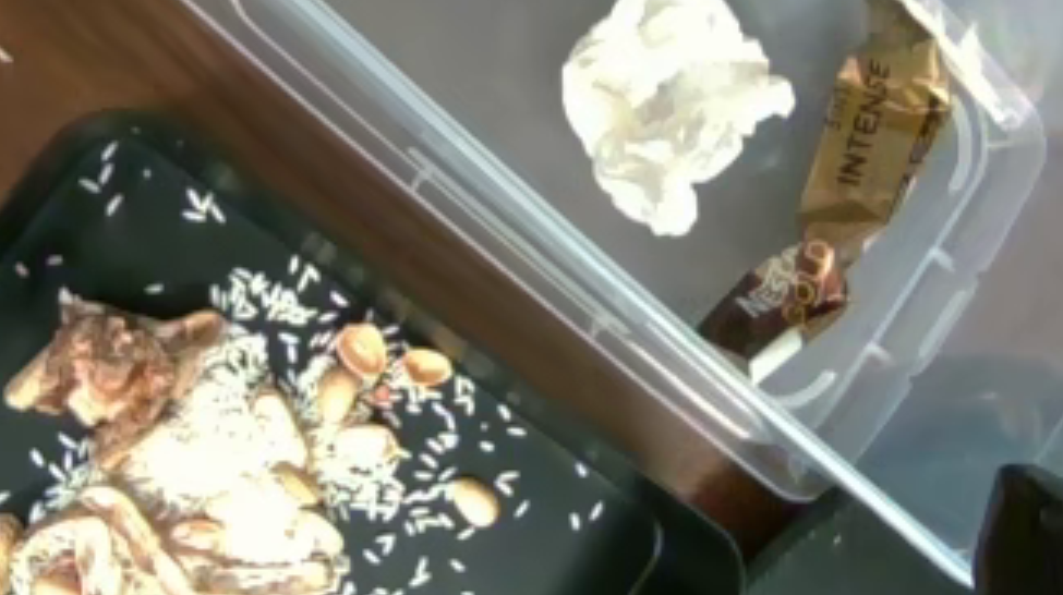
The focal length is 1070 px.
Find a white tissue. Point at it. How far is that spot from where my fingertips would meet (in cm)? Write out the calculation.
Where the fingertips would meet: pixel (459, 527), depth ≈ 9.5 cm
White tissue: pixel (675, 89), depth ≈ 34.8 cm
Forward = object depth - fingertip depth = 34.8 - 9.5 = 25.3 cm
Right of the fingertips ≈ 6.8 cm
Down from the fingertips ≈ -5.4 cm
Total distance = √(forward² + right² + down²) = √(25.3² + 6.8² + (-5.4)²) = 26.7 cm
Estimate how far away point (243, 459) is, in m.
0.338
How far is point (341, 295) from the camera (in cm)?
35.1
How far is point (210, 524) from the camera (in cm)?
33.5
